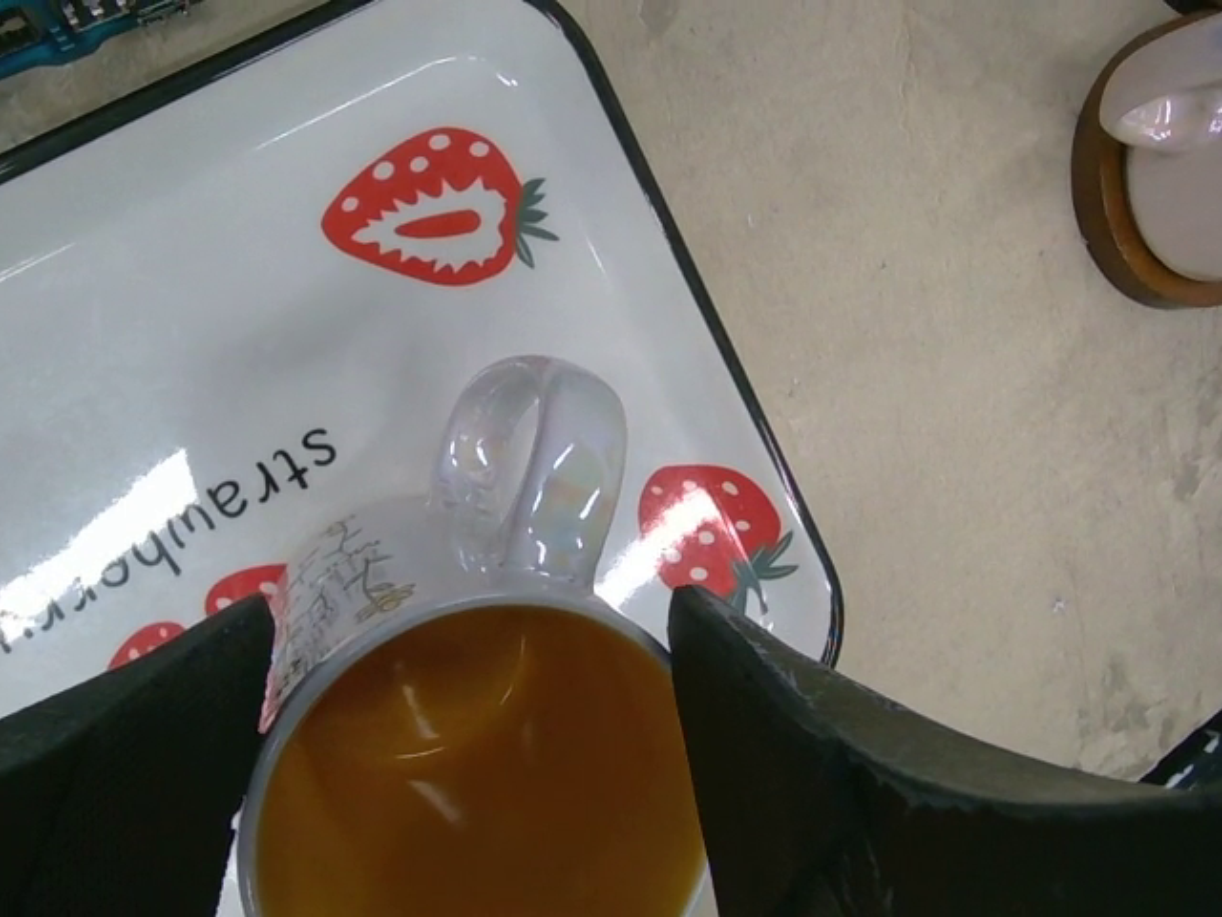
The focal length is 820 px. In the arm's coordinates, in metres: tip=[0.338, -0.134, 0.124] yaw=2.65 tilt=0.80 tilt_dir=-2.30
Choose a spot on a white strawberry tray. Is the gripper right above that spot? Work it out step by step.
White strawberry tray: pixel (77, 377)
Going straight down, the gripper lands at: (407, 524)
Gap right in the image ≈ -0.091 m
Gap up in the image ≈ 0.043 m
Image right, in the arm's axes = (cos(yaw), sin(yaw)) = (cos(2.65), sin(2.65)) = (-0.882, 0.472)
Image up, in the arm's axes = (-sin(yaw), cos(yaw)) = (-0.472, -0.882)
Move = gap right · image right + gap up · image up = -0.091 · (-0.882, 0.472) + 0.043 · (-0.472, -0.882) = (0.060, -0.081) m
Target = tip + move = (0.338, -0.134) + (0.060, -0.081) = (0.398, -0.215) m
Distance to move = √(0.060² + (-0.081)²) = 0.101 m
Lined up (within 0.02 m)? 0.101 ≥ 0.02, so no
